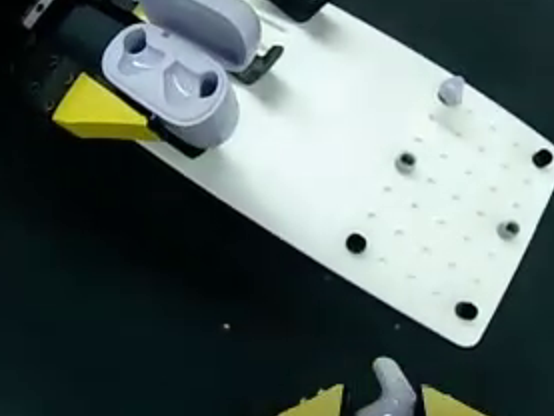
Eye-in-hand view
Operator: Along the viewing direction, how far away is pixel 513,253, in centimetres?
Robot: 24.2
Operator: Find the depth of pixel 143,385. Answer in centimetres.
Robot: 25.3
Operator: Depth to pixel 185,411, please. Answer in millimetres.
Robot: 249
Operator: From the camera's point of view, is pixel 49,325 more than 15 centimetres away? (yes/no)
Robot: Yes.
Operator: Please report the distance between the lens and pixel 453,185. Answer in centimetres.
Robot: 25.3
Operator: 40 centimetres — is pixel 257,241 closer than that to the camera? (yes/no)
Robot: Yes.
